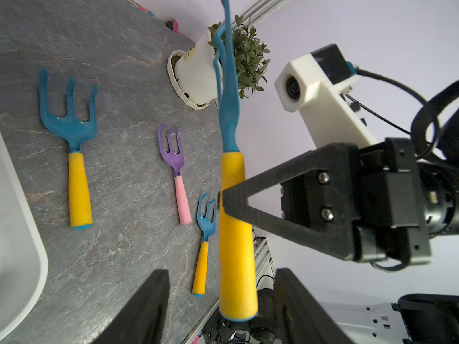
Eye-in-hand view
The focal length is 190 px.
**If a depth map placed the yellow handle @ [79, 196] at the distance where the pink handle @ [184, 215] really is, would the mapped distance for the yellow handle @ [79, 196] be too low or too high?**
Too high

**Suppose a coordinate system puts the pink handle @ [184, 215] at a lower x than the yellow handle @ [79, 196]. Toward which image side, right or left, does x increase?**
Left

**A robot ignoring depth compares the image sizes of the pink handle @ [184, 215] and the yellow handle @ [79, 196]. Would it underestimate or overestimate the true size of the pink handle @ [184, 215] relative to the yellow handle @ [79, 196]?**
Underestimate

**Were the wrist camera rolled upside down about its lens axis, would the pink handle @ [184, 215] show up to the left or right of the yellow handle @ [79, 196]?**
Left

